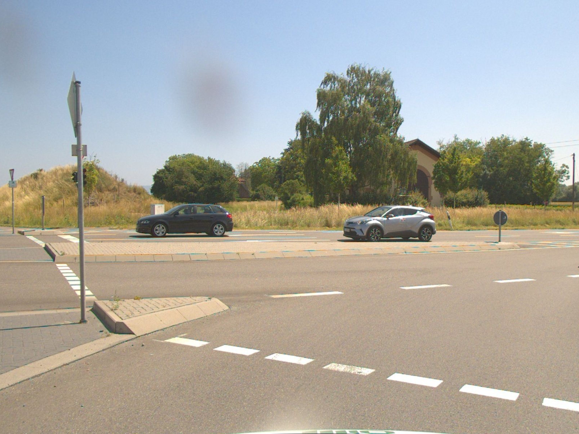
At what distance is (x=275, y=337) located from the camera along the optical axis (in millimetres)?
7093

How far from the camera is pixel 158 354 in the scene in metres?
6.25

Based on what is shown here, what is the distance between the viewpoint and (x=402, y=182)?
6442 centimetres

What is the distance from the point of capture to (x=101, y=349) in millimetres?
6368

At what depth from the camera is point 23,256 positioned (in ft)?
55.1

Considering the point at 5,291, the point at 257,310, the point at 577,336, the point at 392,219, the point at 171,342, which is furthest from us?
the point at 392,219

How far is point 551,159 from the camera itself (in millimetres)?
47589

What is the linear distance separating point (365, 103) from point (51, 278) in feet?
168

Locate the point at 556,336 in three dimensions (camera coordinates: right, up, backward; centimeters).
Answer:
(348, -149, -750)

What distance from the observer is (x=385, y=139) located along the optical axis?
60.4 m

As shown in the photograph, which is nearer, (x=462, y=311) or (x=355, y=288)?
(x=462, y=311)

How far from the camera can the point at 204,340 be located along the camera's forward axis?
6.86 m

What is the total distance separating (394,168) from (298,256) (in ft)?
154

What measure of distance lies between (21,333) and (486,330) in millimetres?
5925

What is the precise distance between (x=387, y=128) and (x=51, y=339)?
59.3 meters

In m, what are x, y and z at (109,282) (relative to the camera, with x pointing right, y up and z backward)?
(-3.58, -1.25, -11.86)

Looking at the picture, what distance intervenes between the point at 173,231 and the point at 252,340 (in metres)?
19.3

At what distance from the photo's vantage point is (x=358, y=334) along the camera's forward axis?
24.3 feet

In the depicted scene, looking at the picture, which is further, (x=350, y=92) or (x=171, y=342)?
(x=350, y=92)

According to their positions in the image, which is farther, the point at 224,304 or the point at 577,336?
the point at 224,304

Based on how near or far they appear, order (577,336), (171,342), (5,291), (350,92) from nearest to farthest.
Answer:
(171,342) < (577,336) < (5,291) < (350,92)

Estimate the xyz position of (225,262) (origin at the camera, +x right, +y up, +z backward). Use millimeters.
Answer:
(-1788, -1207, -16610)

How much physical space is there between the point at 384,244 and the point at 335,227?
13357 millimetres
